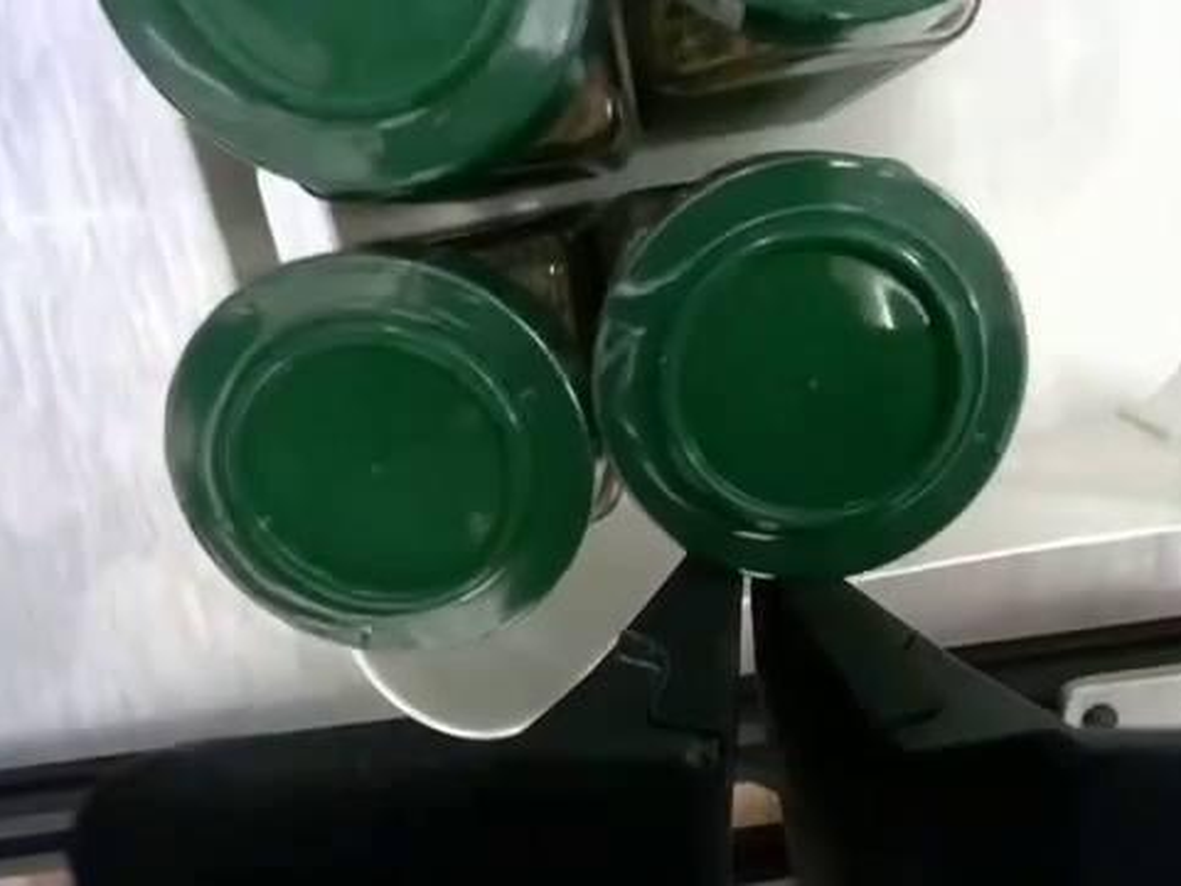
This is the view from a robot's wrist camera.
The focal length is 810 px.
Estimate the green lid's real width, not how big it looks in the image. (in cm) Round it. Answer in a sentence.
The green lid measures 4 cm across.
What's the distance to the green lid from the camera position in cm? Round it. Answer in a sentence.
The range from the camera to the green lid is 8 cm.
